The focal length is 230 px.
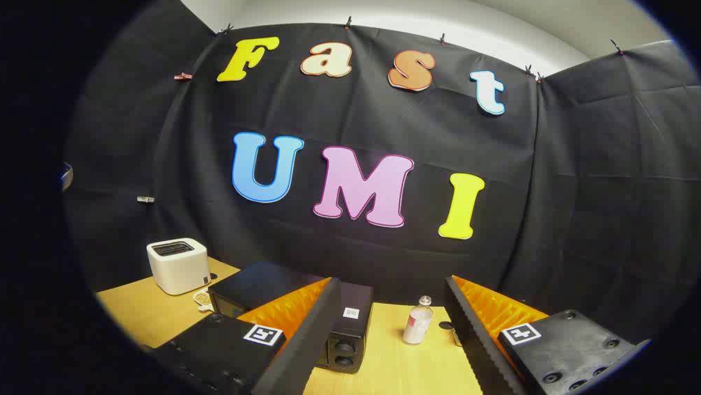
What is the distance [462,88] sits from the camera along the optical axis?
801mm

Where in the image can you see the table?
(386, 358)

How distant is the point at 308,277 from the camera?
542mm

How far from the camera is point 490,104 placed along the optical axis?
78.9 centimetres

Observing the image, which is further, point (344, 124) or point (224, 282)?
point (344, 124)

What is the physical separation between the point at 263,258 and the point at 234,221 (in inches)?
8.84

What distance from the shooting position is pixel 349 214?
2.877 feet

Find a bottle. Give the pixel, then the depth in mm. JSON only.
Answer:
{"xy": [419, 322], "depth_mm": 461}

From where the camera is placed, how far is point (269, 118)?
2.913 feet

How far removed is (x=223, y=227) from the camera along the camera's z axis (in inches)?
36.65

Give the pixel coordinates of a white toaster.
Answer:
(178, 264)

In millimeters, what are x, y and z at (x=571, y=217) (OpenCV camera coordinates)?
(874, 113, 593)

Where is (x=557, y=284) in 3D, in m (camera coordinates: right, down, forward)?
(0.815, 0.440, 0.571)

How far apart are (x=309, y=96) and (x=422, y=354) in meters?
1.11

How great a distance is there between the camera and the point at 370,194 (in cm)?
86.5

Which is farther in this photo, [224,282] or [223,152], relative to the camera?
[223,152]

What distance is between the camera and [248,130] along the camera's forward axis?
0.90m

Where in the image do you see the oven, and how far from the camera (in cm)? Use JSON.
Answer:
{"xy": [267, 288], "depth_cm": 44.6}

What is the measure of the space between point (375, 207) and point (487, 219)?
47.5 centimetres

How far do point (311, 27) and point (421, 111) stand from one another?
805 mm
